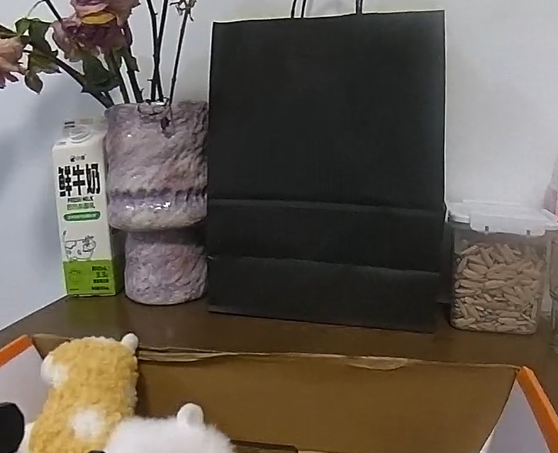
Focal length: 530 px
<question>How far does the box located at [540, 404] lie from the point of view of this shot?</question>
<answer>Around 23.4 centimeters.</answer>
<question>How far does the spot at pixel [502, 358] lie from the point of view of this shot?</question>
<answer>Around 45.7 centimeters.</answer>
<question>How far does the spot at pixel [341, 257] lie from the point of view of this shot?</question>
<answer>Around 54.4 centimeters.</answer>
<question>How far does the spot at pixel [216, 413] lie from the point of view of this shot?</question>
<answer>Around 32.0 centimeters.</answer>
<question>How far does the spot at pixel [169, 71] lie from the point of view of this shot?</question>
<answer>Around 63.0 centimeters.</answer>
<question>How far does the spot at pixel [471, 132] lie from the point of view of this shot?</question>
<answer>Around 59.2 centimeters.</answer>
